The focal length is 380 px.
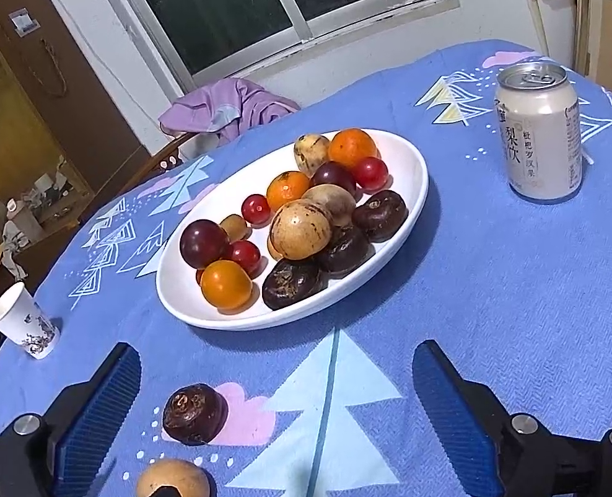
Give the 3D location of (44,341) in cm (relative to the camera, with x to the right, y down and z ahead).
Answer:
(-32.5, 11.9, 38.6)

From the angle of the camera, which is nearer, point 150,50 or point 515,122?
point 515,122

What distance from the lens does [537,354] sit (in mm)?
172

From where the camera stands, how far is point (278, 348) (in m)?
0.26

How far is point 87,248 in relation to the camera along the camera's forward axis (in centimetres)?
59.5

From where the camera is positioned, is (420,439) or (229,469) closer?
(420,439)

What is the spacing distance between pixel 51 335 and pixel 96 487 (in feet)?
0.84

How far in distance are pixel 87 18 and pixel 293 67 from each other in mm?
866

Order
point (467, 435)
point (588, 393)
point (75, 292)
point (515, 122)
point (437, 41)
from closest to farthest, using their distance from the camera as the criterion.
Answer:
point (467, 435)
point (588, 393)
point (515, 122)
point (75, 292)
point (437, 41)

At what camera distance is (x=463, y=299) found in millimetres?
223

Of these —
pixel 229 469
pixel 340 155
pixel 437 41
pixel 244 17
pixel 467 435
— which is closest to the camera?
pixel 467 435

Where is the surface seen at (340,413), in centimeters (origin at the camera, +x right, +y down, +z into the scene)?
(2.1, 9.4, 20.2)

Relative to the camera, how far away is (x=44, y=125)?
3.282ft

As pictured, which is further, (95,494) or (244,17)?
(244,17)

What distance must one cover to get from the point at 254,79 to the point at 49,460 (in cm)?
147.5

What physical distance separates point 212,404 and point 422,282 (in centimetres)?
15.9

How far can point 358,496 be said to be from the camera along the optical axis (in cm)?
15.9

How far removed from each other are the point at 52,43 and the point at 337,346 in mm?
1505

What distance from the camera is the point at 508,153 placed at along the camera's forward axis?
247 mm

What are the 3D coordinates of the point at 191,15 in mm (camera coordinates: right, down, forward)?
(-450, -952, 1294)

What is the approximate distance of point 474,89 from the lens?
407mm

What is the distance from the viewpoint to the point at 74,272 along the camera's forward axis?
541 millimetres

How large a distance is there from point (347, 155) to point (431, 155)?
87 mm
